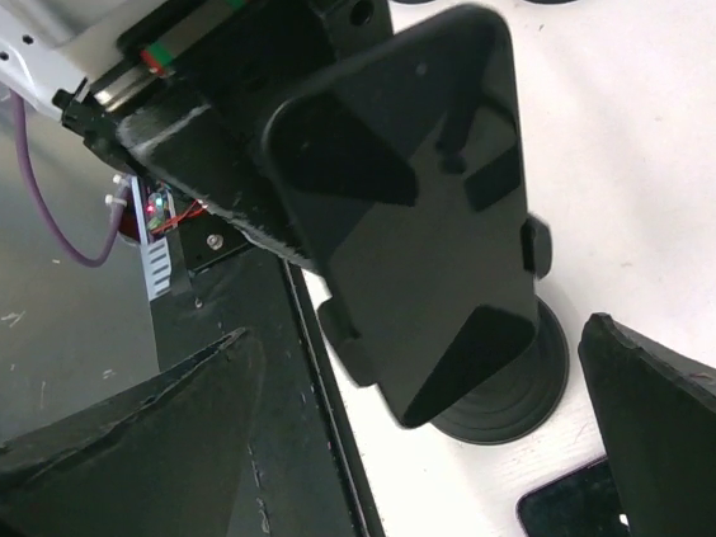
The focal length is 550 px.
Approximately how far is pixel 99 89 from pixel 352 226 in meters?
0.071

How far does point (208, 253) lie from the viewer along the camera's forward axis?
1.644ft

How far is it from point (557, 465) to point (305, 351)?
203mm

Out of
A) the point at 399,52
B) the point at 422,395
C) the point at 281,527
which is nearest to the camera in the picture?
the point at 399,52

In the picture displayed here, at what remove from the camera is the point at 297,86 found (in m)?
0.128

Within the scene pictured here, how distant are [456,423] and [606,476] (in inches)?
3.92

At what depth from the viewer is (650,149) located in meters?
0.389

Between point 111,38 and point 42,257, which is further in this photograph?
point 42,257

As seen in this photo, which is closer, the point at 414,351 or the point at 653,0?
the point at 414,351

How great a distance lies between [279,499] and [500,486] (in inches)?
6.22

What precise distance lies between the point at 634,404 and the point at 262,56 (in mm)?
125

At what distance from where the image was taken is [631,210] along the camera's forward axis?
0.379m

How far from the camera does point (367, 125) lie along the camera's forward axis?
13.6cm

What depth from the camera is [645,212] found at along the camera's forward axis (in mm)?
375

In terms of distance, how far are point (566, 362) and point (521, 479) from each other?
82 millimetres

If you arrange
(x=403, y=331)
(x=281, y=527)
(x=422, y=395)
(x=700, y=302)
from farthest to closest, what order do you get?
(x=281, y=527), (x=700, y=302), (x=422, y=395), (x=403, y=331)

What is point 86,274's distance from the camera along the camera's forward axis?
562mm

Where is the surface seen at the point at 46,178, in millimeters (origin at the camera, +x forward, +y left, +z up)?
(632, 333, 97)

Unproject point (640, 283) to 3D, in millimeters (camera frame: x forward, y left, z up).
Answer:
(359, -196, -11)

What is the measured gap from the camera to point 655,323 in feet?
1.139

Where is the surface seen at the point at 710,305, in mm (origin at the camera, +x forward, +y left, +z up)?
(338, -234, -25)

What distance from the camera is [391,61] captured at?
0.433 feet

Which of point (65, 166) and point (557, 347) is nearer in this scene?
point (557, 347)
